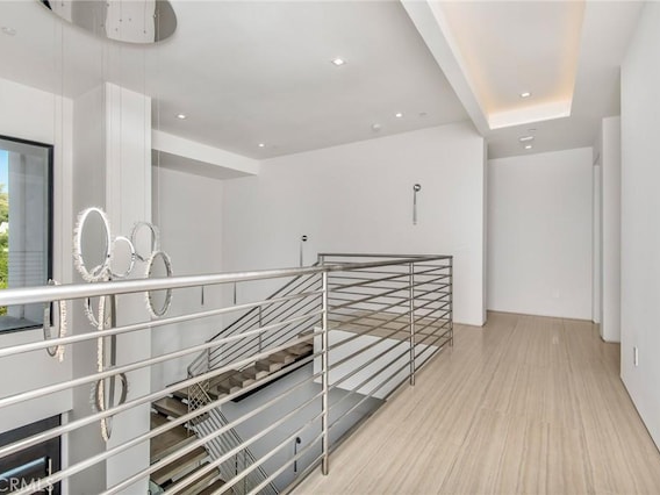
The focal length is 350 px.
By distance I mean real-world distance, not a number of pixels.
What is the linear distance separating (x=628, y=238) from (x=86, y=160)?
5234mm

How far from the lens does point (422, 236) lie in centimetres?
516

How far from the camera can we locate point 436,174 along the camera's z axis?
505 cm

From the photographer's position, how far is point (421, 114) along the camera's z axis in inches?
181

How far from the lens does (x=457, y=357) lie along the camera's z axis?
3371 millimetres

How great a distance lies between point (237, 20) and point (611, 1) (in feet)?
8.26

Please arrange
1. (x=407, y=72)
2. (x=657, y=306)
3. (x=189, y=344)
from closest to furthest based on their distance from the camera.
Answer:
(x=657, y=306), (x=407, y=72), (x=189, y=344)

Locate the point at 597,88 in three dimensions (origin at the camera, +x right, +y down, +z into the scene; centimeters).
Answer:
(247, -146, 322)

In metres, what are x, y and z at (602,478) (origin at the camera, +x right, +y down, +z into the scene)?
(1.30, 1.10, 1.67)

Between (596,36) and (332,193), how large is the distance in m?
4.12

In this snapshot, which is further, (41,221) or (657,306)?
(41,221)

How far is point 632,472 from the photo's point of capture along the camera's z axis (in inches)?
67.0

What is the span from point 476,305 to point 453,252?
77cm

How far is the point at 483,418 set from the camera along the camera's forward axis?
7.26ft

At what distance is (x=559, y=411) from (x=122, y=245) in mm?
4367

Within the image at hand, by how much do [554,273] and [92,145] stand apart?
6.32 m

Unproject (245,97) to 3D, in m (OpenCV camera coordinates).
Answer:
(-1.00, -1.79, 4.17)

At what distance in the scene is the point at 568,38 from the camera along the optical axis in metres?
2.88

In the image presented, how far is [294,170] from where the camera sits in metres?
6.59

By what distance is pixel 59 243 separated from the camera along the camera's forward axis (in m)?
4.16

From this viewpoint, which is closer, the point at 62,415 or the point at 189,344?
the point at 62,415

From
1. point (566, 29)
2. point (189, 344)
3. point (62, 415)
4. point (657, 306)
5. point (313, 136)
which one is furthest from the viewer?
point (189, 344)

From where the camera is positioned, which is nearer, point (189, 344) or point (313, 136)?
point (313, 136)
